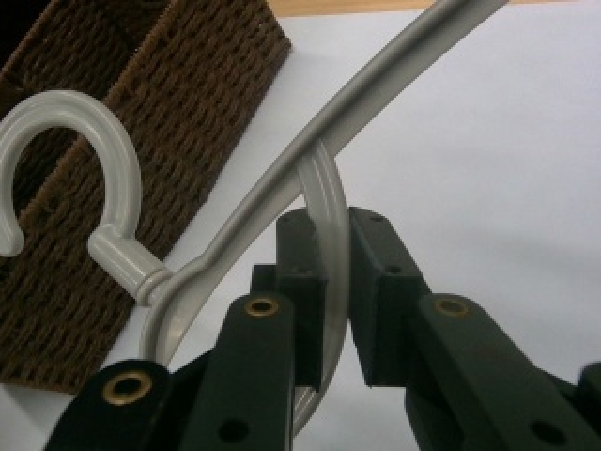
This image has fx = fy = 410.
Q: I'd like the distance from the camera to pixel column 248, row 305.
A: 3 inches.
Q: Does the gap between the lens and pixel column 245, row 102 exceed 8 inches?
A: Yes.
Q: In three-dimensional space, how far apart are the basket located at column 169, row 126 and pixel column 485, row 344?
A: 12 inches.
